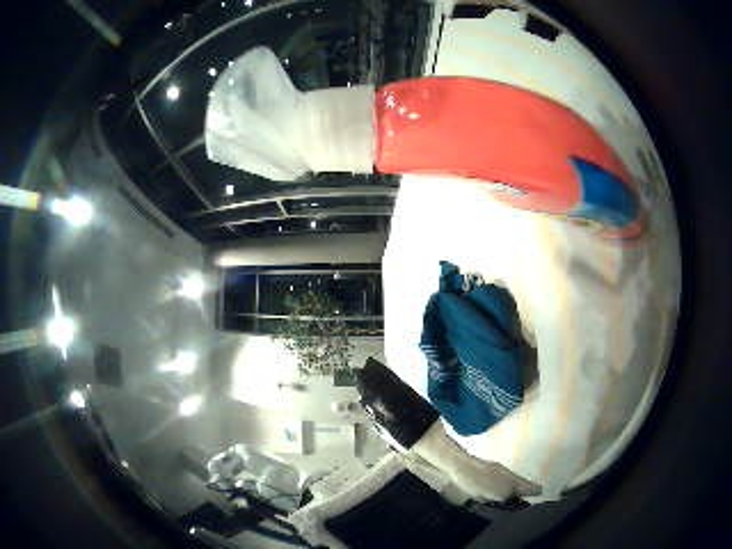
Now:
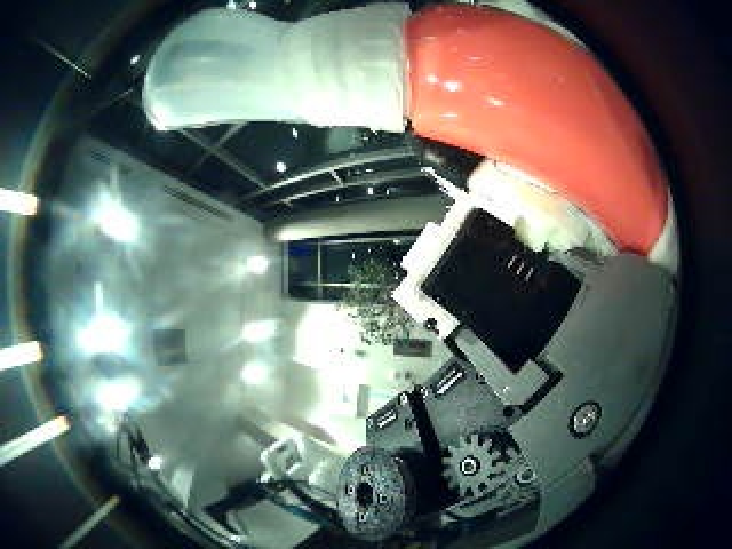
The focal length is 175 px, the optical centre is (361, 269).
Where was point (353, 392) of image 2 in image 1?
[296, 428]
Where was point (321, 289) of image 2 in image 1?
[257, 320]
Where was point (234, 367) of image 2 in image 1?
[170, 397]
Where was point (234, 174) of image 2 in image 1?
[185, 190]
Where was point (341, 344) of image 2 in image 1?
[280, 378]
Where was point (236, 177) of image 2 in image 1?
[186, 192]
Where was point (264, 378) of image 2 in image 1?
[201, 414]
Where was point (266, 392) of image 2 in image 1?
[204, 429]
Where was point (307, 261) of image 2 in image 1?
[244, 291]
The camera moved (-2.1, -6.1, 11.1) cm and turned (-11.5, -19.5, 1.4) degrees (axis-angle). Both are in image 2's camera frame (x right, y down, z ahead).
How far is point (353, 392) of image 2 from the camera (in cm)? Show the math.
Match in image 1: (296, 428)
Lens distortion: too large to triangulate
Estimated depth ≈ 331.8 cm
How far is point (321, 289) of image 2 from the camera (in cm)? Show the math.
Match in image 1: (257, 320)
Lens distortion: too large to triangulate
Estimated depth ≈ 424.3 cm
